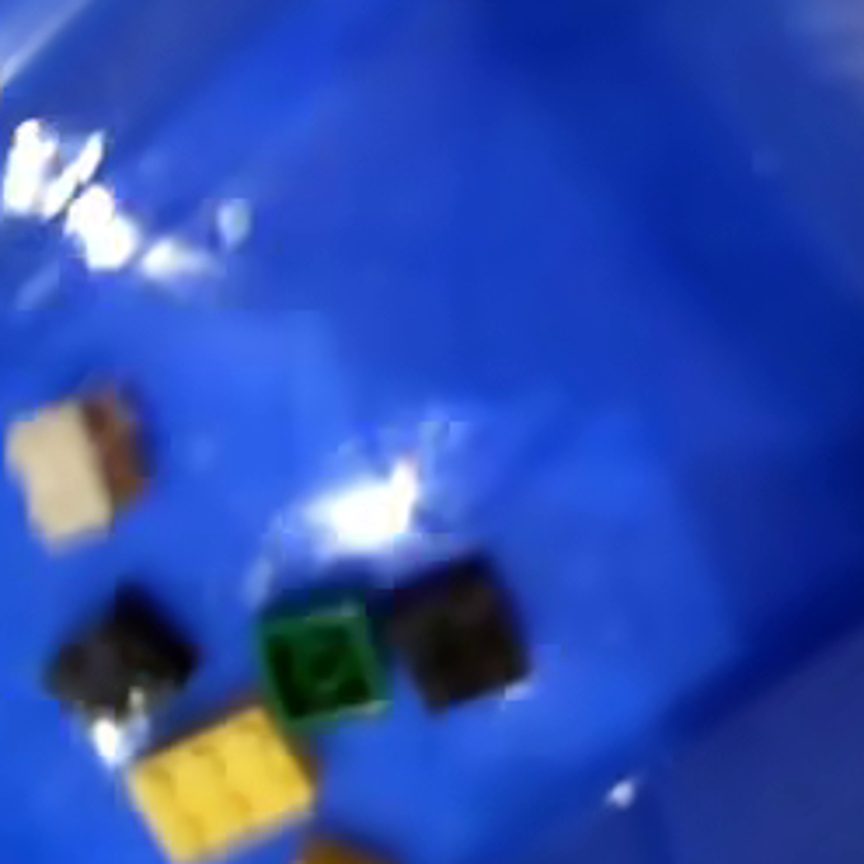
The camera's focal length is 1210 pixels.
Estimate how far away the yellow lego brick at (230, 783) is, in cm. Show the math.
Real span: about 2.5 cm
Edges: (150, 824), (293, 752)
Apparent span = sqrt((293 - 150)^2 + (824 - 752)^2) = 160 px
Depth = focal length * real span / apparent span = 1210 * 2.5 / 160 = 18.9 cm
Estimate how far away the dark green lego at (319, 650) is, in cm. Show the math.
Real span: about 1.8 cm
Edges: (310, 604), (333, 723)
Apparent span = sqrt((333 - 310)^2 + (723 - 604)^2) = 121 px
Depth = focal length * real span / apparent span = 1210 * 1.8 / 121 = 18.0 cm
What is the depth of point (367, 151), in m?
0.159
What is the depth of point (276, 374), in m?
0.167
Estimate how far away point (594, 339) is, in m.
0.163
